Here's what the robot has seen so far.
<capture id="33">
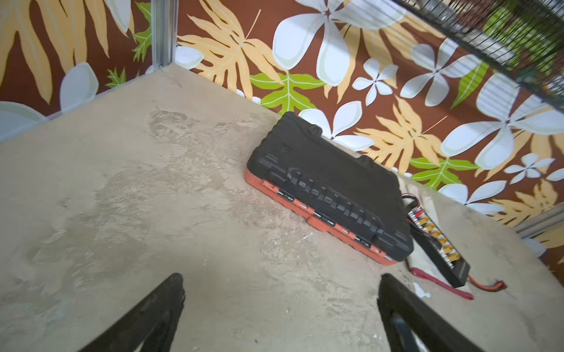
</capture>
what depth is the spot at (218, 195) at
27.5 cm
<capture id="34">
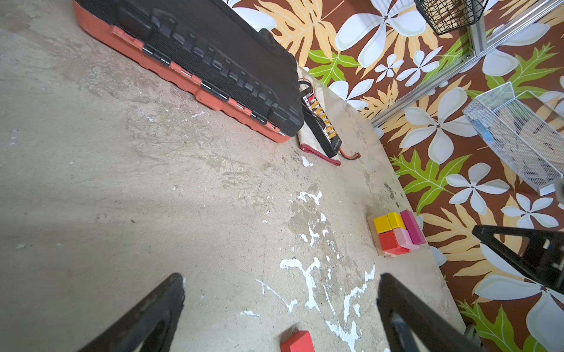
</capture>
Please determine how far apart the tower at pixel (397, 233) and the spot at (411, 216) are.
5.7 cm
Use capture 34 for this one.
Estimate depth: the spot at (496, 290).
56.8 cm
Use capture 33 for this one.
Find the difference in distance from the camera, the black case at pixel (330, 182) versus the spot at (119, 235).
9.9 cm
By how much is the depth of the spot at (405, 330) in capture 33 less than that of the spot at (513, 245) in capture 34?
48.1 cm
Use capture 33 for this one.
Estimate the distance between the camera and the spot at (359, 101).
50.6 cm
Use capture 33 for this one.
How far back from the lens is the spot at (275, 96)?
52.7 cm
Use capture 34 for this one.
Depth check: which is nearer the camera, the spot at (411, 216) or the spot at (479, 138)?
The spot at (411, 216)
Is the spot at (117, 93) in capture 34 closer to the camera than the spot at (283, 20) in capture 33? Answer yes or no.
Yes
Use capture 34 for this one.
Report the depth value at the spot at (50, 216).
12.9 cm
